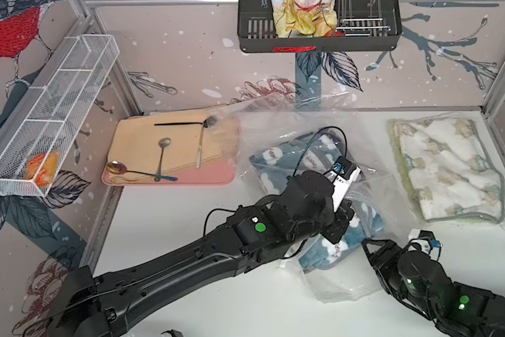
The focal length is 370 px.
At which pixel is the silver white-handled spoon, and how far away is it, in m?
(197, 164), 1.086 m
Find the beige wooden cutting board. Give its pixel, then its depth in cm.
(198, 134), 117.0 cm
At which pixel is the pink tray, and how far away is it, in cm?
(219, 170), 108.2 cm
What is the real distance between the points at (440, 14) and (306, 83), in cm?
44.6
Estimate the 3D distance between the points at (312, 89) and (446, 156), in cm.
46.7
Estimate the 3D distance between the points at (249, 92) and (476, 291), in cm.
87.0
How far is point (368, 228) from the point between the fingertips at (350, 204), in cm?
16.1
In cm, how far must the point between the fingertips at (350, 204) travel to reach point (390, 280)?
16.8
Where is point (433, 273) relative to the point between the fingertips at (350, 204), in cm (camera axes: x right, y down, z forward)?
11.7, 9.2, -13.1
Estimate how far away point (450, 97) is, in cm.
125.5
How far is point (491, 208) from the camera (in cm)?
92.4
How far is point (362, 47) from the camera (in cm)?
93.1
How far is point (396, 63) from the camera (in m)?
1.184
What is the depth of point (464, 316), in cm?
60.3
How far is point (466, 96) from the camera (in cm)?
125.6
